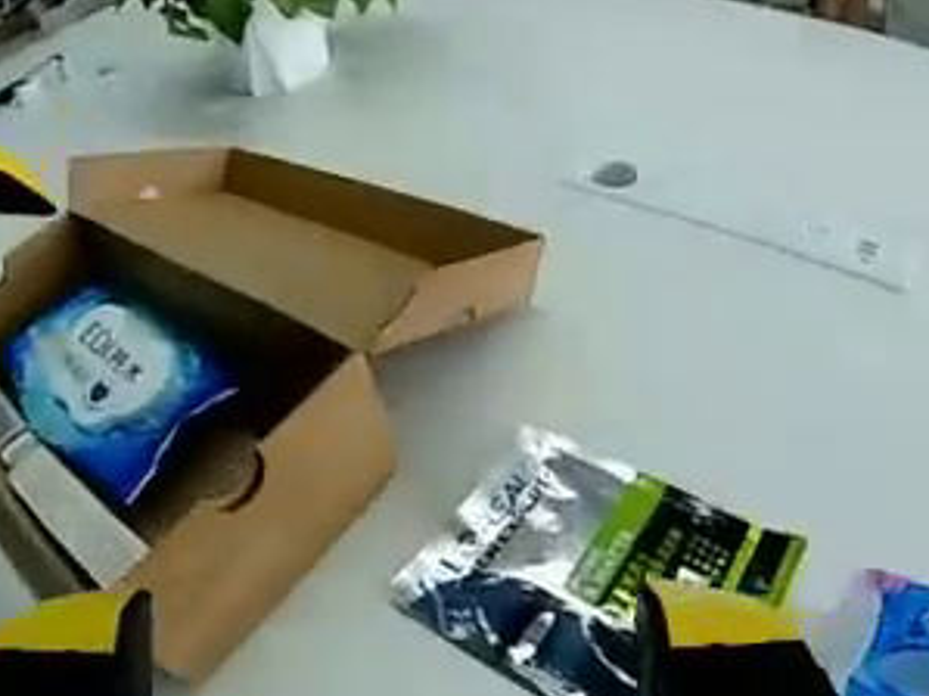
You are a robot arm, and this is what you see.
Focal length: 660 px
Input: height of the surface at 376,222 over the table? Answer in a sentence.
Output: Relative to the table, the height of the surface at 376,222 is 0.029 m.
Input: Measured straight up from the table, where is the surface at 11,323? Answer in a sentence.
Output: Measured up from the table, the surface at 11,323 is at 0.047 m.
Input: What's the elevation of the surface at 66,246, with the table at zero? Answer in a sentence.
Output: Relative to the table, the height of the surface at 66,246 is 0.069 m.
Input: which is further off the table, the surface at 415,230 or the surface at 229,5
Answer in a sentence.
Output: The one that's higher is the surface at 229,5.
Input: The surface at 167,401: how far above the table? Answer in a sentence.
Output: The surface at 167,401 is 0.033 m above the table.
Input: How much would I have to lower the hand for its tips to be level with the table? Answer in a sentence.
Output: To bring its tips level with the table, the hand must descend 0.151 m.
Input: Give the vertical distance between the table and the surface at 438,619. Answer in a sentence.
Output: Relative to the table, the height of the surface at 438,619 is 0.000 m.
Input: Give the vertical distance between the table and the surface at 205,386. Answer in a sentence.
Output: Relative to the table, the height of the surface at 205,386 is 0.032 m.
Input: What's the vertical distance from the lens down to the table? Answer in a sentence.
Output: The camera is 0.277 m above the table.
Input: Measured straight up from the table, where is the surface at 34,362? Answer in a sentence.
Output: The surface at 34,362 is 0.033 m above the table.
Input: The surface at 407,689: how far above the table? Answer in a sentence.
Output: Measured up from the table, the surface at 407,689 is at 0.000 m.
